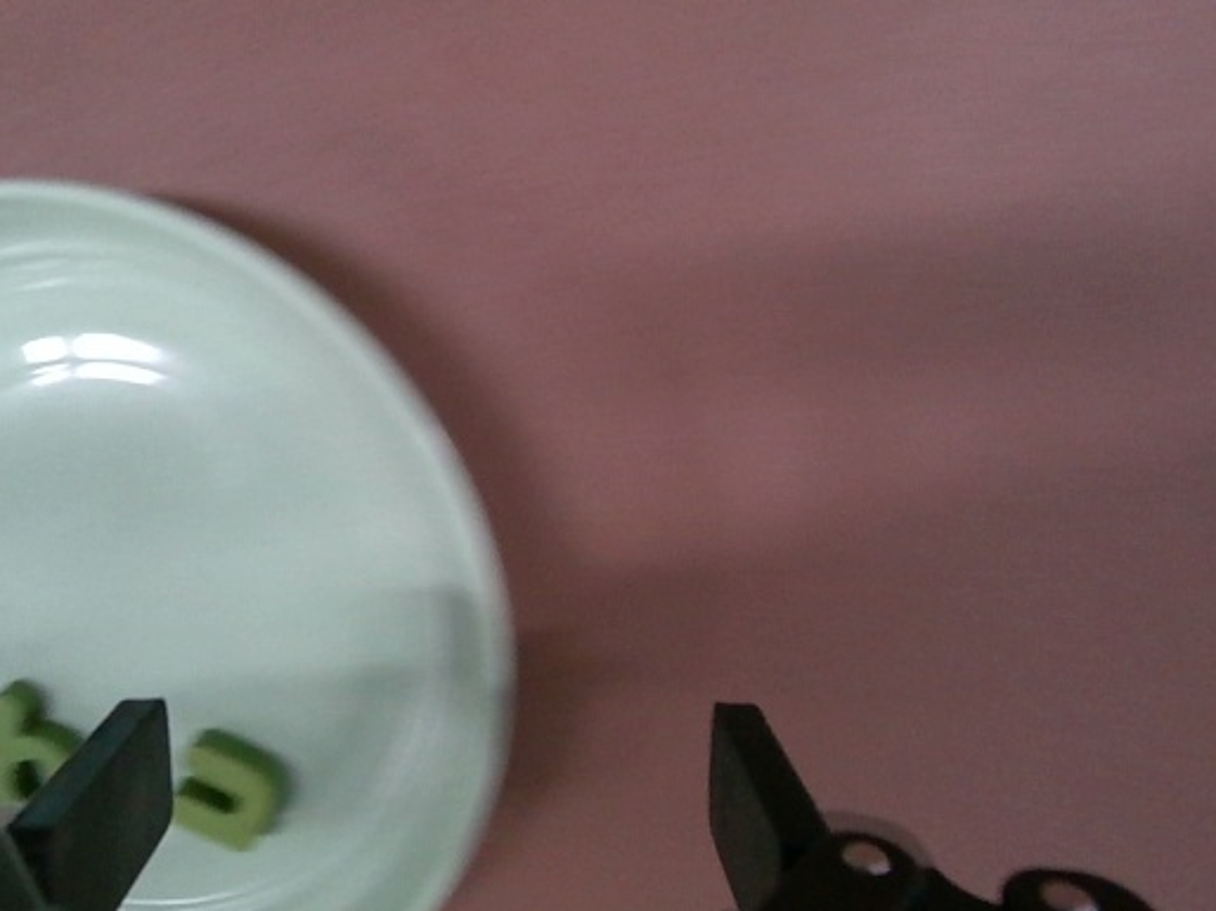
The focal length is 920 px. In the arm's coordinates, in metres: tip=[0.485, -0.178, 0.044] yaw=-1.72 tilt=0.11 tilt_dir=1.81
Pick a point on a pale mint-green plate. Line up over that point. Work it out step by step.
Pale mint-green plate: at (60, 438)
Spot straight below the gripper: (463, 681)
Gap right in the picture ~ -0.097 m
Gap up in the picture ~ 0.050 m
Picture right, in the arm's axes = (cos(yaw), sin(yaw)) = (cos(-1.72), sin(-1.72)) = (-0.149, -0.989)
Picture up, in the arm's axes = (-sin(yaw), cos(yaw)) = (0.989, -0.149)
Move = gap right * picture right + gap up * picture up = -0.097 * (-0.149, -0.989) + 0.050 * (0.989, -0.149) = (0.064, 0.088) m
New position = tip + move = (0.485, -0.178) + (0.064, 0.088) = (0.549, -0.090) m
Distance to move = sqrt(0.064**2 + 0.088**2) = 0.109 m
Lined up to begin with (within 0.02 m)? 0.109 >= 0.02, so no
